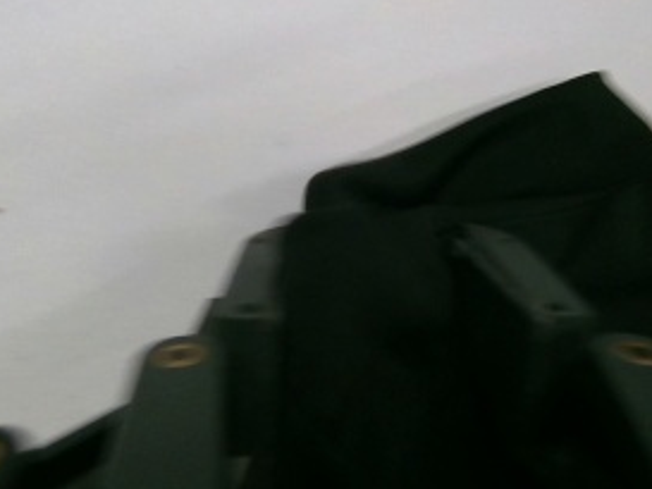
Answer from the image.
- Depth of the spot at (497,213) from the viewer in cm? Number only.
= 11.8
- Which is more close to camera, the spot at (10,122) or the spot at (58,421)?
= spot at (58,421)
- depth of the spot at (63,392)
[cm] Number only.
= 9.6
